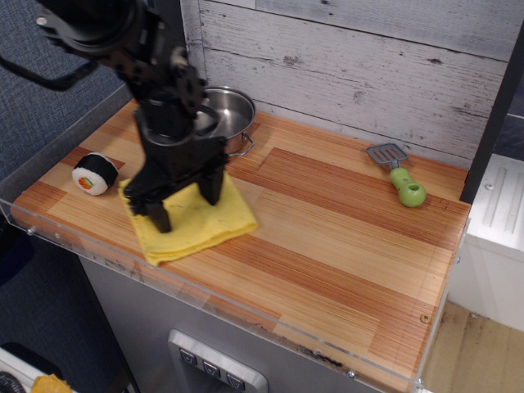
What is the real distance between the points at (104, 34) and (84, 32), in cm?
1.1
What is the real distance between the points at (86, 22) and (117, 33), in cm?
1.6
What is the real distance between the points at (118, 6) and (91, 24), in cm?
1.7
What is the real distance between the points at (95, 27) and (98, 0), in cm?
2.5
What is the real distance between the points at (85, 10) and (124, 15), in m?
0.023
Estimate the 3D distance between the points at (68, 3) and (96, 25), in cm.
2.4
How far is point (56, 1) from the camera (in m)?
0.231
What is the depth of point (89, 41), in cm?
26.0
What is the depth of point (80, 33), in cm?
25.9
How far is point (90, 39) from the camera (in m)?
0.257
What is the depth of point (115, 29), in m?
0.255
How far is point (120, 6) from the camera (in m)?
0.253
